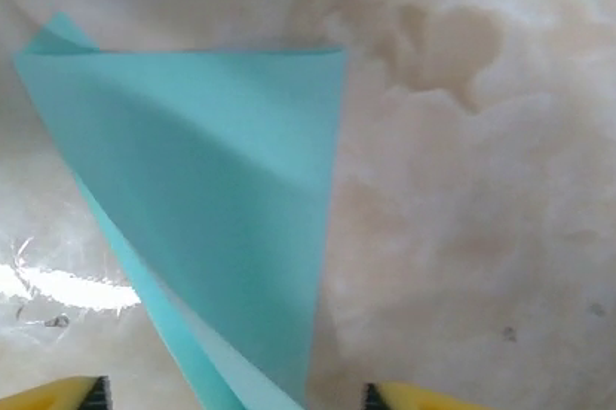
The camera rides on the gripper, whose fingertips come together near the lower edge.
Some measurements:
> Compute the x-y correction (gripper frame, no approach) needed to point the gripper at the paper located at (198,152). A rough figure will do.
I'd say 1 cm left and 2 cm up.
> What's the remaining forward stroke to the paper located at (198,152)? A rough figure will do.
6 cm along the approach axis.
